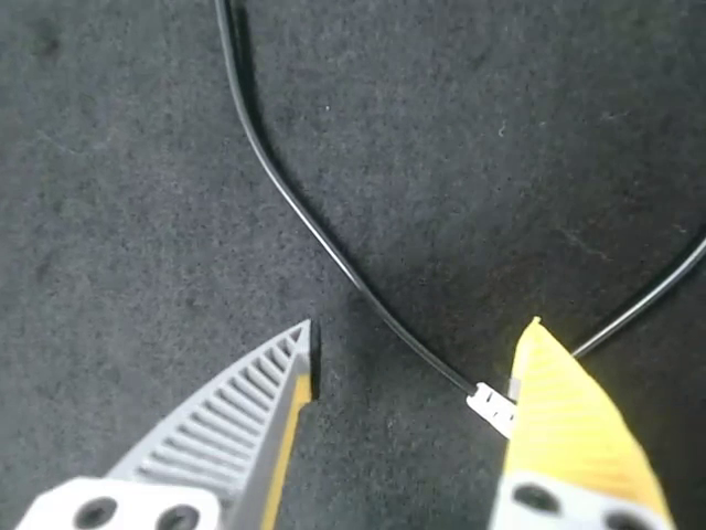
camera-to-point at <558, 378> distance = 110 mm
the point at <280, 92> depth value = 136 mm
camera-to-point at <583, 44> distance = 128 mm
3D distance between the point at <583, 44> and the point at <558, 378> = 84 mm
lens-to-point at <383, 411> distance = 142 mm
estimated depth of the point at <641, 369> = 135 mm
